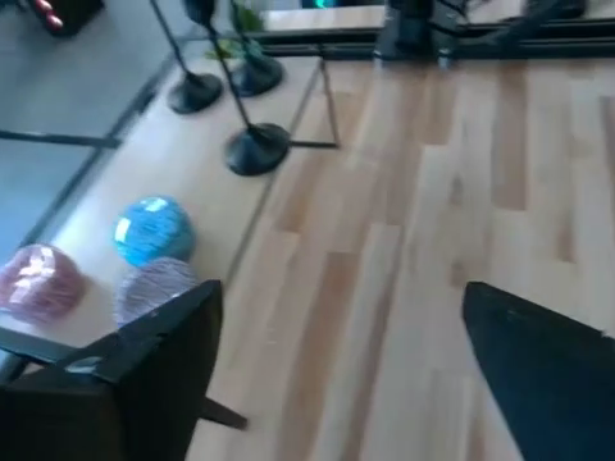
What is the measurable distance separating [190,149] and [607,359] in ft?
1.436

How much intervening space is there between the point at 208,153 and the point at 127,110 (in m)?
2.232

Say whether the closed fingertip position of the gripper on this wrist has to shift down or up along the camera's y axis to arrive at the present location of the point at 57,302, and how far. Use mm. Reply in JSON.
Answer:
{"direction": "down", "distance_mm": 39}

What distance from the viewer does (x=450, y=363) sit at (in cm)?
41.0

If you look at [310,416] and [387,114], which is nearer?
[310,416]

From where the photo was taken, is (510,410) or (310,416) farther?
(310,416)

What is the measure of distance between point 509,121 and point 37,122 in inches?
106.75

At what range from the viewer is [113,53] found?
2.864 metres

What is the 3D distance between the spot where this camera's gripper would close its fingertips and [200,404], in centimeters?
4.2

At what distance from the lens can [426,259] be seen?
486 millimetres

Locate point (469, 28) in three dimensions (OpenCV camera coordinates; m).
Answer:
(0.276, -0.343, 0.705)

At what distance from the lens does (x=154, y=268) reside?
1.005ft

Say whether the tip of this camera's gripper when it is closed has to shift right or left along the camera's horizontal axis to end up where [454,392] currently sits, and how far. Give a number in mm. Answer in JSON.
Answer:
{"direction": "right", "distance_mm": 130}

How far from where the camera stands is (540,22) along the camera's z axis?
63.3 centimetres

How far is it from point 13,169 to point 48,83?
837 mm

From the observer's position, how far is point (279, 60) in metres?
0.520

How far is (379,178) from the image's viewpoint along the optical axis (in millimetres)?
576

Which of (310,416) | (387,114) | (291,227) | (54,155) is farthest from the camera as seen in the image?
(54,155)

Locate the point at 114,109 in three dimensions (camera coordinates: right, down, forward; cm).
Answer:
(-112.4, -70.6, 240.9)

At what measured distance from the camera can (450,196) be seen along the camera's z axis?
1.753 feet

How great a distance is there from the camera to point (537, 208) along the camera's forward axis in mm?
500

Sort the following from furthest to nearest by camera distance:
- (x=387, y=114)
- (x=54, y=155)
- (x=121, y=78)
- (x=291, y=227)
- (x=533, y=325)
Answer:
(x=121, y=78) > (x=54, y=155) > (x=387, y=114) > (x=291, y=227) > (x=533, y=325)

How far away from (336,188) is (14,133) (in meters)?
2.639

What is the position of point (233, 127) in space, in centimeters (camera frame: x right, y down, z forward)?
(-8.1, -11.4, 45.8)

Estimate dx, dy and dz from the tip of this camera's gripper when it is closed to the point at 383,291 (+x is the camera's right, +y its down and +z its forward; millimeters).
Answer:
(77, 49, 360)

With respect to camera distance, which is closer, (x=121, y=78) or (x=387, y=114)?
(x=387, y=114)

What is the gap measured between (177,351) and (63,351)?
10.44 inches
